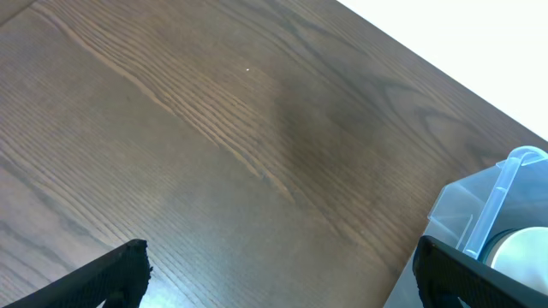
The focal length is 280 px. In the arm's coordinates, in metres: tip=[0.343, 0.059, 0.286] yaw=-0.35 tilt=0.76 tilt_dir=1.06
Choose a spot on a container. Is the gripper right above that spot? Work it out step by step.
Container: pixel (493, 202)
Spot straight below the gripper: (241, 241)
Error right in the picture ≈ 0.256 m
Error up in the picture ≈ 0.042 m
Picture right, in the arm's axes = (cos(yaw), sin(yaw)) = (cos(-0.35), sin(-0.35)) = (0.939, -0.343)
Picture up, in the arm's axes = (-sin(yaw), cos(yaw)) = (0.343, 0.939)
Move = error right × picture right + error up × picture up = 0.256 × (0.939, -0.343) + 0.042 × (0.343, 0.939) = (0.255, -0.048) m
Target = tip + move = (0.343, 0.059) + (0.255, -0.048) = (0.598, 0.011) m
Distance to move = √(0.255² + (-0.048)²) = 0.259 m
Lined up (within 0.02 m)? 0.259 ≥ 0.02, so no
